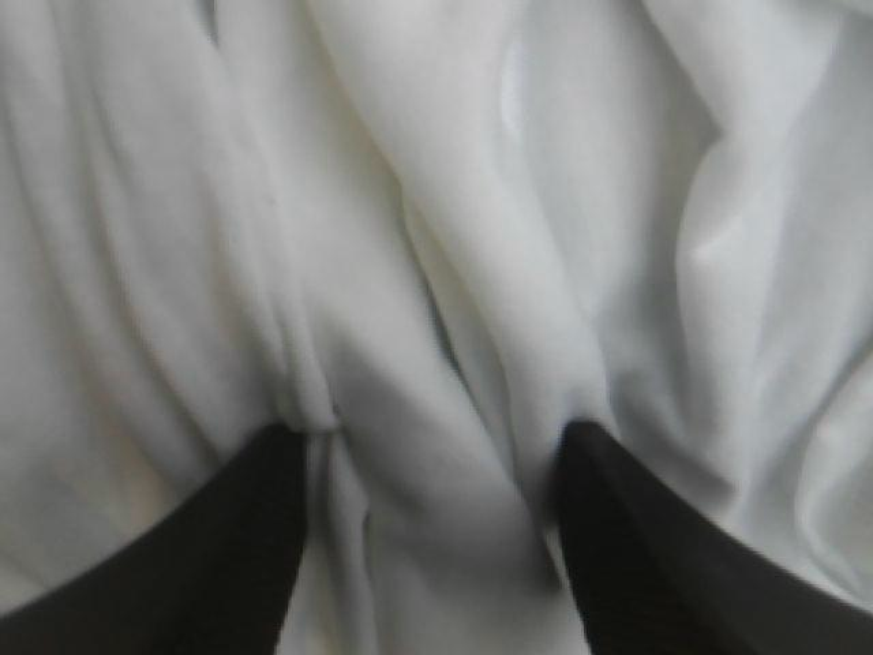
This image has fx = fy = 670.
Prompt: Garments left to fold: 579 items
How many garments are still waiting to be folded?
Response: There are 579 items left to fold.

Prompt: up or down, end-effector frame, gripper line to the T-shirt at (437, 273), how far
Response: You need 0.038 metres up.

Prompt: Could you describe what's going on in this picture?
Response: A close-up view shows pale, whitish fabric filling the frame, with many soft folds running mostly from top to bottom. Two dark, blurry gripper fingers reach in from the bottom edge, one on the left and one on the right.

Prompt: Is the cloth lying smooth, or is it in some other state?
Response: Rumpled and creased

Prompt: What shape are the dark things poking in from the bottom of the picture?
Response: Tapered, with rounded tips

